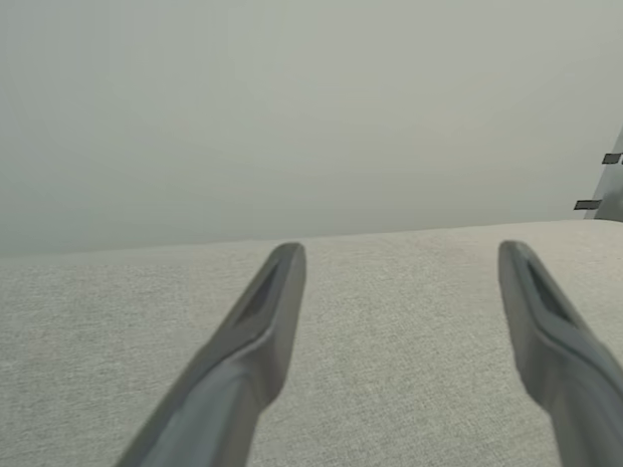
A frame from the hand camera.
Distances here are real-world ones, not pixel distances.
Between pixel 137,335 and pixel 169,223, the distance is 345 millimeters.
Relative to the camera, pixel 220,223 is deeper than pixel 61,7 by 158 millimeters.
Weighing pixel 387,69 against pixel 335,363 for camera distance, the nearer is pixel 335,363.
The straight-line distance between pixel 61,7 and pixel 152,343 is 372 millimeters.
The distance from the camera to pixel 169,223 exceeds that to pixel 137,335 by 329 millimeters.
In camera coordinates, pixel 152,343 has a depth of 298 millimeters.
